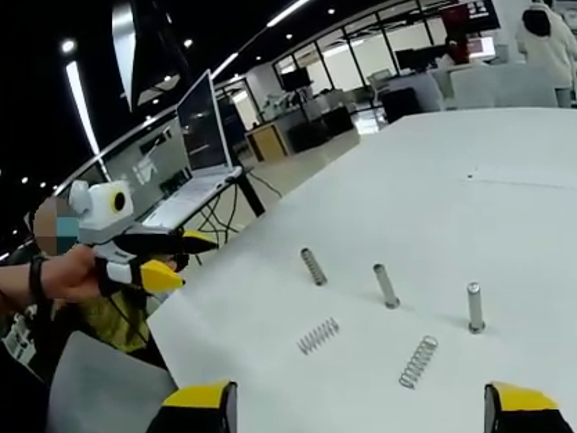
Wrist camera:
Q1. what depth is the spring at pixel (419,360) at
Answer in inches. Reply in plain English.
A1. From the viewpoint of this photo, the spring at pixel (419,360) is 9.0 in away.

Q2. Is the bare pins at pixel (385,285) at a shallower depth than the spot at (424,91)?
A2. Yes

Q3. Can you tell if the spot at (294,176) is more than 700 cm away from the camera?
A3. No

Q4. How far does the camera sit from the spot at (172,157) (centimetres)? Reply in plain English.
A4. The z-distance from the camera to the spot at (172,157) is 561.3 cm.

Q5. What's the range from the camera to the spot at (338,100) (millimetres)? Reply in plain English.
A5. From the lens, the spot at (338,100) is about 5215 mm away.

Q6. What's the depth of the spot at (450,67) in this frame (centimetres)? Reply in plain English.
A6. In camera coordinates, the spot at (450,67) has a depth of 181.9 cm.

